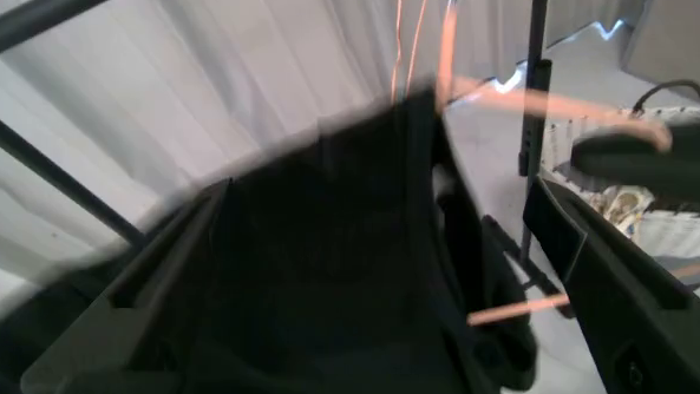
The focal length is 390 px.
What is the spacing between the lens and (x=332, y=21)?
4.138 ft

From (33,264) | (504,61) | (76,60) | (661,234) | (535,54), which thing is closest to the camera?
(535,54)

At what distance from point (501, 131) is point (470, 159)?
0.190 metres

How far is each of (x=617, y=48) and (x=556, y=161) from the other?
1035 mm

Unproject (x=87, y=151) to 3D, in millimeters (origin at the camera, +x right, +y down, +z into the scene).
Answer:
(-810, -141, 1181)

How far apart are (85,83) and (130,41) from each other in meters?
0.174

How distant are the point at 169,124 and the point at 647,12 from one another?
1770 mm

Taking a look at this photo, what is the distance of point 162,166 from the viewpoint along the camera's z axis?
134.8 cm

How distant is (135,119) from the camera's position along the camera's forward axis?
1.195 meters

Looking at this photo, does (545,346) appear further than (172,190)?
No

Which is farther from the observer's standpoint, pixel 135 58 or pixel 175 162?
pixel 175 162

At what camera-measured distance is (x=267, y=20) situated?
46.34 inches

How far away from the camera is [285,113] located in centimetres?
144.2

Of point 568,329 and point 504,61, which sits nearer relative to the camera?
point 568,329

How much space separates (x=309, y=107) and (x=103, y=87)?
66.7cm

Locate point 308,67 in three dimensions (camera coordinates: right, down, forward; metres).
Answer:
(-0.143, -0.452, 1.348)

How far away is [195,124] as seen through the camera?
1.299 m

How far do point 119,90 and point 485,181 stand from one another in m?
1.253

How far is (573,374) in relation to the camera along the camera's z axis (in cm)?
99.7

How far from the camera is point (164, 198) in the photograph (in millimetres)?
1403

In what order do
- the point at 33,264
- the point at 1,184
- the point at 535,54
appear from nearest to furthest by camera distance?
the point at 535,54
the point at 1,184
the point at 33,264

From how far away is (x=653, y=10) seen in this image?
1402 mm

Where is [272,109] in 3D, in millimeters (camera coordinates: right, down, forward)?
(-280, -318, 1393)
